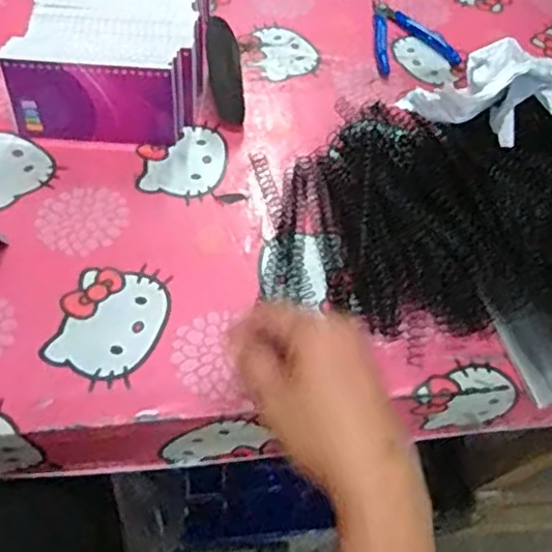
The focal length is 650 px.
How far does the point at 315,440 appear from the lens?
319 mm

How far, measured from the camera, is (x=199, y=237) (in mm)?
508

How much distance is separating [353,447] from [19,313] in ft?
0.883

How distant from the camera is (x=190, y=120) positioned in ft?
1.828

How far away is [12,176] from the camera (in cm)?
52.6

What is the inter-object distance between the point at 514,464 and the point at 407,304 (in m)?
0.569

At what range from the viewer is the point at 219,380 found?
0.451 meters

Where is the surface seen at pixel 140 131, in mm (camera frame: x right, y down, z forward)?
(-114, -125, 543)

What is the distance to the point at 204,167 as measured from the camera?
54.2cm

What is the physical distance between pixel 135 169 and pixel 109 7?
0.136 meters

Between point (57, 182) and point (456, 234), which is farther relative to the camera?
point (57, 182)

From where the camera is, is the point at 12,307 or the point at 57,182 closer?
the point at 12,307

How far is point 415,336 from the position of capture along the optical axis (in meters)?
0.468

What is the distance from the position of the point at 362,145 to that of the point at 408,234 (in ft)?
0.269

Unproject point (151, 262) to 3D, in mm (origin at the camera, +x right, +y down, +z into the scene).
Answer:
(-91, -14, 493)

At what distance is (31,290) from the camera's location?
47.8 centimetres

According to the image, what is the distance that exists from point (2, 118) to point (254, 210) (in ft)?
0.778

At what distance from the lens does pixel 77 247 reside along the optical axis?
49.7cm

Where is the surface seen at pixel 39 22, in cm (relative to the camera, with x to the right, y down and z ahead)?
(-19.0, -20.6, 50.8)

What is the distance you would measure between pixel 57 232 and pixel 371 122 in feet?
0.840
